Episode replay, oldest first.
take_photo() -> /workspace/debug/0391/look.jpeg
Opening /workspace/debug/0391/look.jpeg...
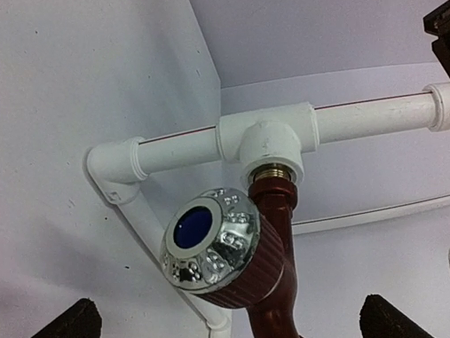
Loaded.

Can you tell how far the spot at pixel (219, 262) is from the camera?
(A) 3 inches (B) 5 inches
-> A
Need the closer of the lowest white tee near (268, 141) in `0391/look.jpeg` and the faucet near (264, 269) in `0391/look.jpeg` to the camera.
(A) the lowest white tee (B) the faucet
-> B
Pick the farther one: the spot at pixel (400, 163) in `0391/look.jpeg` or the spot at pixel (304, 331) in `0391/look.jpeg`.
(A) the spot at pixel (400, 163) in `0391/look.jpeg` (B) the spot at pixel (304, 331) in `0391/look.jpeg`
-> A
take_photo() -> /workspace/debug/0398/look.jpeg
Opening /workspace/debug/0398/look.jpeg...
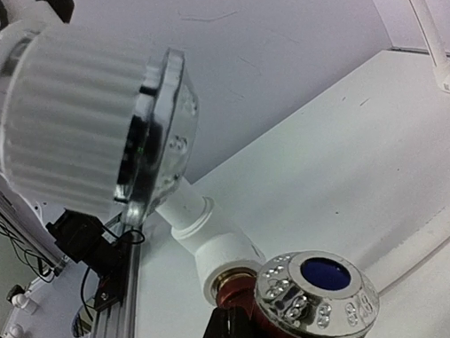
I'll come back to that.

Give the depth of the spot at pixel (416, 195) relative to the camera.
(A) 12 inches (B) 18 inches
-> A
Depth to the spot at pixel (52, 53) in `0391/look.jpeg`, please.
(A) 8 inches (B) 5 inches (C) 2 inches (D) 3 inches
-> A
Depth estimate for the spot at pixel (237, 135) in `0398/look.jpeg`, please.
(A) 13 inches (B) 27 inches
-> B
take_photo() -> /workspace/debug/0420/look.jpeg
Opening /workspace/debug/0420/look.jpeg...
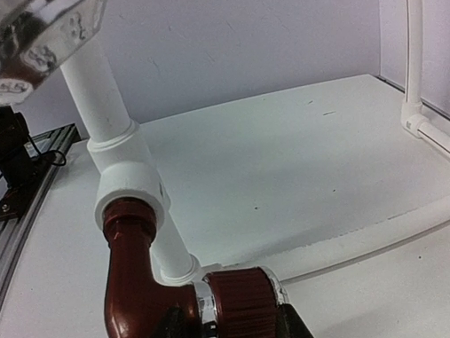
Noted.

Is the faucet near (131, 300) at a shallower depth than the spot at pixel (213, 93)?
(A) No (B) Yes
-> B
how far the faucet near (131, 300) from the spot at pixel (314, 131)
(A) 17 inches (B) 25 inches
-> A
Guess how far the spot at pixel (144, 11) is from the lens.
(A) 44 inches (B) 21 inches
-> B
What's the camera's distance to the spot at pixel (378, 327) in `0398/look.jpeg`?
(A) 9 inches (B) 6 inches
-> A
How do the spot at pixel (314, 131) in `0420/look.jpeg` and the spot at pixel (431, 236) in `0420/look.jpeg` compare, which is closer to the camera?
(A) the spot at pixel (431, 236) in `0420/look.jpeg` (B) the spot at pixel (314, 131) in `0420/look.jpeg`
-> A
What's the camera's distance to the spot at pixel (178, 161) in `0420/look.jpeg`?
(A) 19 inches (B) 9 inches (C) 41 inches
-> A
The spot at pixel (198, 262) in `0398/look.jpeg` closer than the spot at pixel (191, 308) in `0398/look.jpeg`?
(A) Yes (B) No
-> A
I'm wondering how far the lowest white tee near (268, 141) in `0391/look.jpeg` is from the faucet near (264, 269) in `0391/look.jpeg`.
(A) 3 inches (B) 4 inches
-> B
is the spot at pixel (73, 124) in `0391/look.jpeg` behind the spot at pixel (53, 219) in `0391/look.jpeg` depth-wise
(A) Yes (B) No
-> A
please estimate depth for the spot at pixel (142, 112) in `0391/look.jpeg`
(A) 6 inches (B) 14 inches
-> B
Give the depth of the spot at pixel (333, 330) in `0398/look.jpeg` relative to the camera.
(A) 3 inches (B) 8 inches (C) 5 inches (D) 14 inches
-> A
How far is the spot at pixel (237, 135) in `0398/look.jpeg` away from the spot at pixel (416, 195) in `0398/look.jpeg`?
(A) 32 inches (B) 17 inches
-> B
